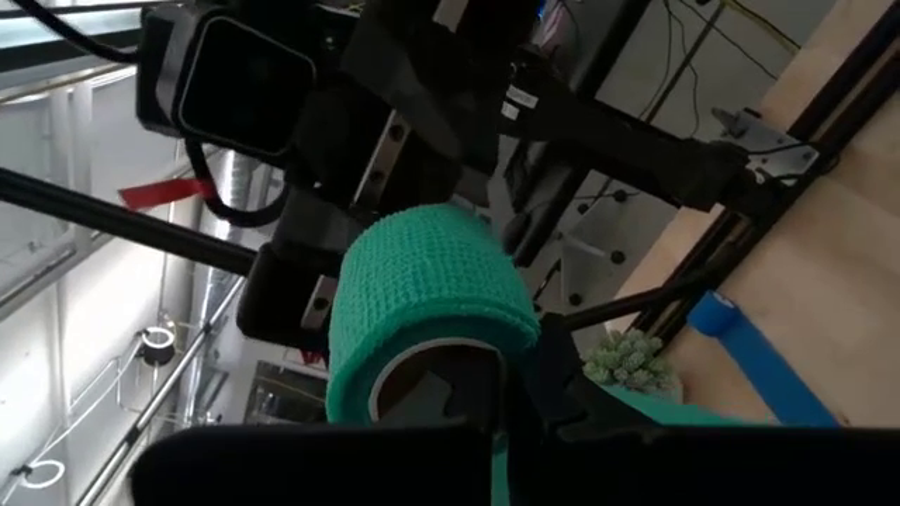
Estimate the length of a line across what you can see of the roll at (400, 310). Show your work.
Physical size ≈ 4.3 cm
Opposite edges: (329, 342), (511, 262)
Size in the image = √((511 - 329)² + (342 - 262)²) = 199 px
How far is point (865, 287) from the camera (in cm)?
47.9
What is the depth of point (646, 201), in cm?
214.6
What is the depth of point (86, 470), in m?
3.757
